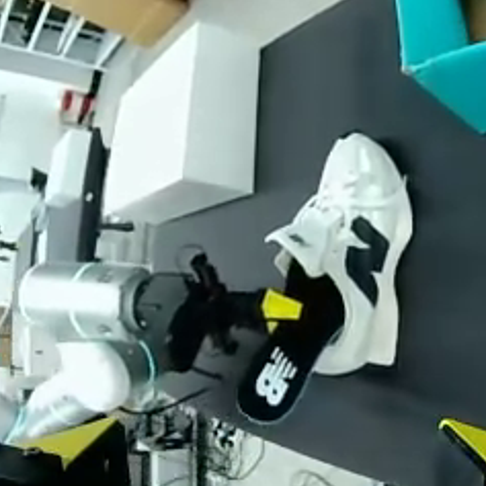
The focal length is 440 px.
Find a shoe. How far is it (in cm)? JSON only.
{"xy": [351, 230], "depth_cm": 46.8}
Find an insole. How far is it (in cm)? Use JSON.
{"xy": [273, 380], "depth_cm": 39.9}
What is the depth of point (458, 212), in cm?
44.8
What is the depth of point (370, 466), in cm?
50.6
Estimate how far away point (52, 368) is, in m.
3.435
